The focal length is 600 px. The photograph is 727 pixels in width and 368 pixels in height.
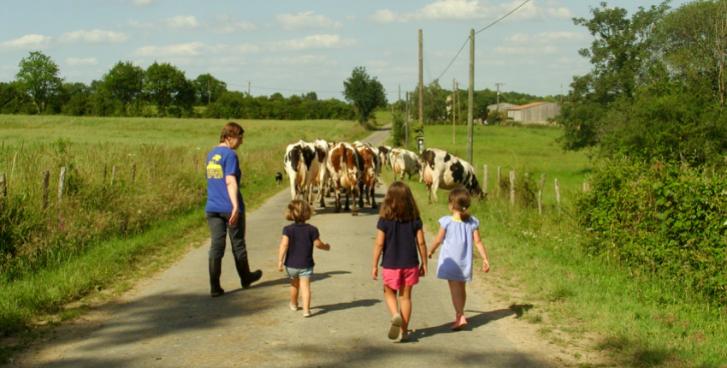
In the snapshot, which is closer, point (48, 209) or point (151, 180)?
point (48, 209)

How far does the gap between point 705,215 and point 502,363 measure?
3690 millimetres

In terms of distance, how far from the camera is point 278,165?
103 feet

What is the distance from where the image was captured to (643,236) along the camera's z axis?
8.05 meters

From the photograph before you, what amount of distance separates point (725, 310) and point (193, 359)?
548cm

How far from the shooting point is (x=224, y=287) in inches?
309

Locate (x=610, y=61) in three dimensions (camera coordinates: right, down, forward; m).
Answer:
(18.85, -9.38, 46.12)

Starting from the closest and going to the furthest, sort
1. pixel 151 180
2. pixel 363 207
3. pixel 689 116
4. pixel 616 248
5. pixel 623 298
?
pixel 623 298 < pixel 616 248 < pixel 151 180 < pixel 363 207 < pixel 689 116

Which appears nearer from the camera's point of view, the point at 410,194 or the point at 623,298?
the point at 410,194

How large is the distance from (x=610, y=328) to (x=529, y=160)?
164 feet

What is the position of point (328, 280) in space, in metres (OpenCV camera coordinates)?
(-0.47, 1.30, 8.18)

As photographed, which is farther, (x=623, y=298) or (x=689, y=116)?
(x=689, y=116)

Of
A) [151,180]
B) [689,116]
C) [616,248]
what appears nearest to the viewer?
[616,248]

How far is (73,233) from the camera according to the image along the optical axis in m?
9.35

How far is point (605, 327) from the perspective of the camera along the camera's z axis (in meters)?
5.86

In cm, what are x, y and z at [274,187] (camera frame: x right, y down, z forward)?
(-346, 15, 2358)

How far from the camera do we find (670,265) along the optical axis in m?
7.48

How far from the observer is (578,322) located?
627 centimetres

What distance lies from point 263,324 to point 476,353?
2.15 m

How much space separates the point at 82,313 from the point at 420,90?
34267 mm

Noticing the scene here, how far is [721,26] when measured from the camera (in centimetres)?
2764

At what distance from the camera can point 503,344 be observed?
18.3 feet

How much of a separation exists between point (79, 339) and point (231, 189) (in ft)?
7.58
